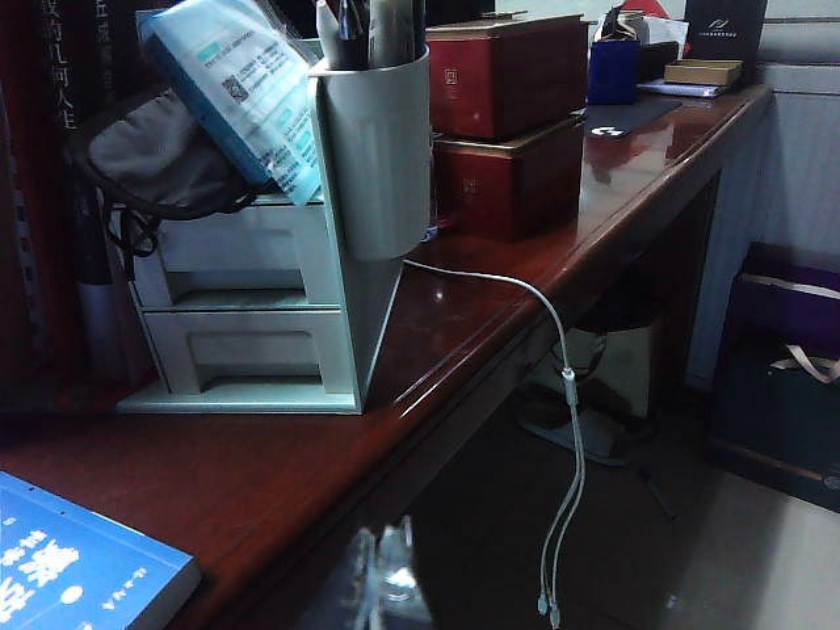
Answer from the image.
<question>Is the gripper going to be short of the blue book seen at (76, 570) even after moving 4 centimetres in the direction it points?</question>
<answer>yes</answer>
<question>How much should the claw move across and up or down to aim at the blue book seen at (76, 570)?</question>
<answer>14.1 centimetres left, 14.2 centimetres down</answer>
